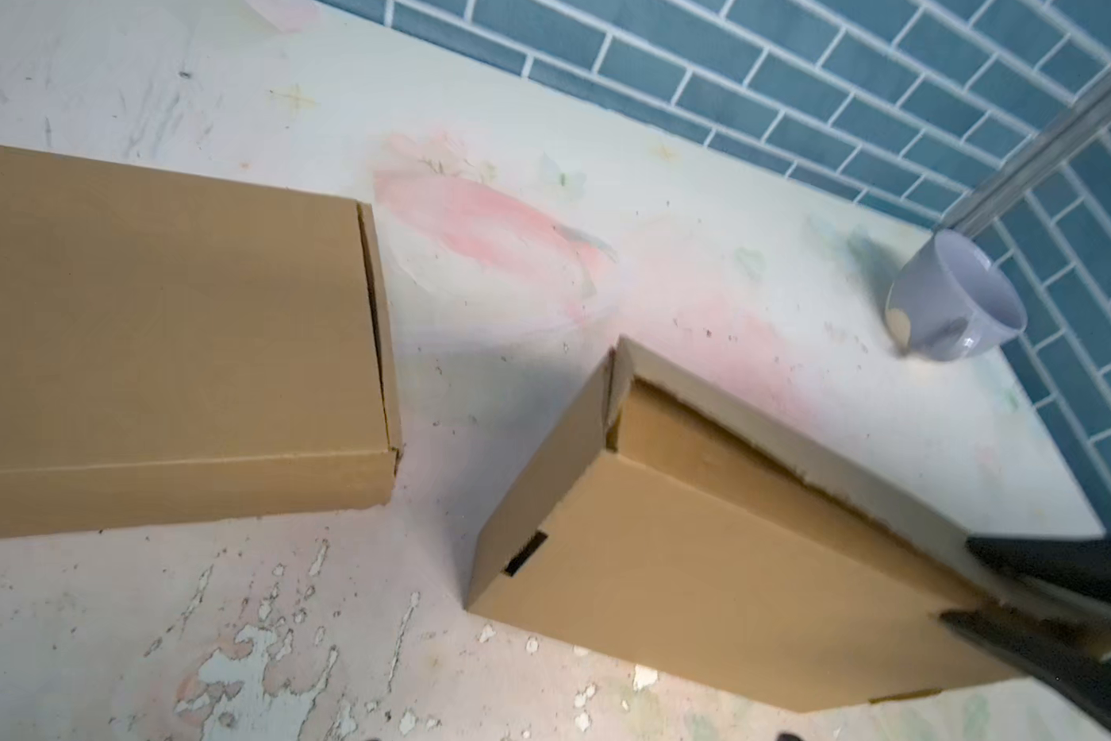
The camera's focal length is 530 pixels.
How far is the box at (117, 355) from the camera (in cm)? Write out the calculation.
Physical size ≈ 15.0 cm
Opposite edges: (117, 164), (117, 526)
Size in pixels = 526 - 164 = 362 px
Distance from the camera = focal length * physical size / size in pixels = 530 * 15.0 / 362 = 22.0 cm
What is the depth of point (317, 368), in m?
0.236
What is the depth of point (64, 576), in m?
0.203
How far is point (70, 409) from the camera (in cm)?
19.1
